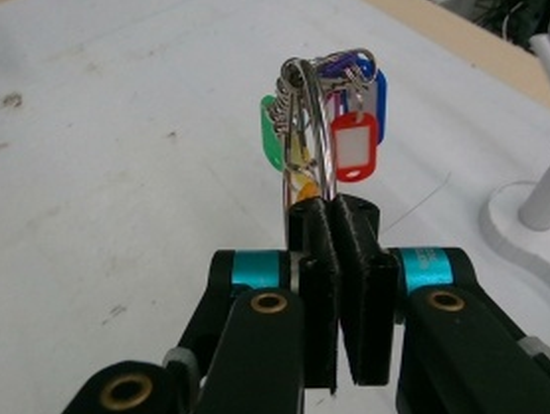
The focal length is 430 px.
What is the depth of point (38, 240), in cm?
28.3
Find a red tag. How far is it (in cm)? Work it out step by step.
Location: (357, 123)
Edge pixels: (354, 111), (354, 181)
Apparent span = 181 - 111 = 70 px
Actual span ~ 3.1 cm
Distance = focal length * actual span / apparent span = 430 * 3.1 / 70 = 19.0 cm
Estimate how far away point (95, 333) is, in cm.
24.4
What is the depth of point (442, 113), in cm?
33.4
